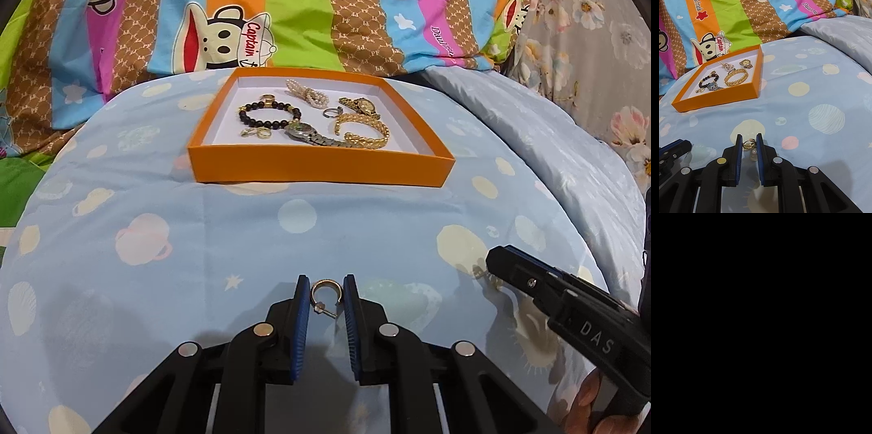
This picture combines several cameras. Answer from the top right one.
What is the depth value of the spot at (x=674, y=80) (centimetres)?
=> 55.8 centimetres
Camera distance of the spot at (x=815, y=18) (centimetres)?
=> 40.5 centimetres
Depth of the spot at (x=665, y=125) from the viewer (centimetres)?
=> 21.5 centimetres
nearer the camera? the spot at (x=735, y=118) or the spot at (x=741, y=61)
=> the spot at (x=735, y=118)
Along the camera's viewing axis, how much farther is the spot at (x=666, y=150) than the spot at (x=761, y=164) (centimetres)?
=> 3.2 centimetres
How far is the spot at (x=735, y=118) away from the spot at (x=674, y=80) (centimetres)?
=> 66.5 centimetres
Measure the spot at (x=741, y=61) to the spot at (x=666, y=150), straight line. [centimetres]
=> 28.4 centimetres
